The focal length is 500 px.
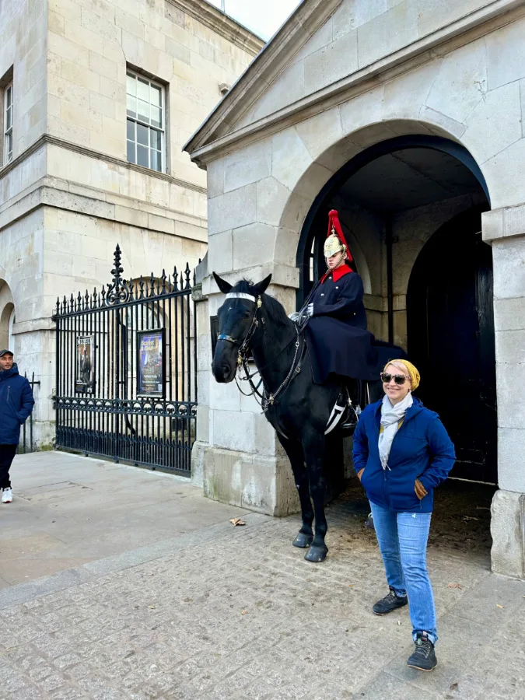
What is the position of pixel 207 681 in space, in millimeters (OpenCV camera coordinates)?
(-294, 1768, 2680)

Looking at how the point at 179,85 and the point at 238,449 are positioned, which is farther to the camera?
the point at 179,85

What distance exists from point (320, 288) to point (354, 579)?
2659 mm

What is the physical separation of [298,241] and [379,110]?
5.64ft

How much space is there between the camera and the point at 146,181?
1350 centimetres

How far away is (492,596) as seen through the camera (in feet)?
11.8

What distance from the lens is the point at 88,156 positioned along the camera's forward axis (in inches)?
482

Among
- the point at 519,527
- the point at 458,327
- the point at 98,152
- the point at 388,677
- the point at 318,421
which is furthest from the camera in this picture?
the point at 98,152

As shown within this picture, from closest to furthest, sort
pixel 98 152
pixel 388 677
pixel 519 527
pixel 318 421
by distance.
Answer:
pixel 388 677 < pixel 519 527 < pixel 318 421 < pixel 98 152

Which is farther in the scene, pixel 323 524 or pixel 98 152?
pixel 98 152

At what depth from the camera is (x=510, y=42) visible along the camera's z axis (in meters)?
4.12

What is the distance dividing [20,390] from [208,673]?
4873mm

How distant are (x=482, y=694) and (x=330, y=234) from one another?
153 inches

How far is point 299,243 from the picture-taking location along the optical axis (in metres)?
6.15

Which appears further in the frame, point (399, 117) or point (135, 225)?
point (135, 225)

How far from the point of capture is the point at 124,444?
30.1 ft

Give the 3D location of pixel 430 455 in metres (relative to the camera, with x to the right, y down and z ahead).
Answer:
(0.94, 0.59, 2.82)

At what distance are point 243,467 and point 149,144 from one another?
36.4 ft

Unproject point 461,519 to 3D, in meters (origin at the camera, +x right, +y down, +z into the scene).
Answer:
(2.18, 1.85, 5.50)

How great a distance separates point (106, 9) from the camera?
41.5ft

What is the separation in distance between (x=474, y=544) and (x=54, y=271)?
10.3 m

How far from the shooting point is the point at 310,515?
15.5ft

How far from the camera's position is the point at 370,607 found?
11.5ft
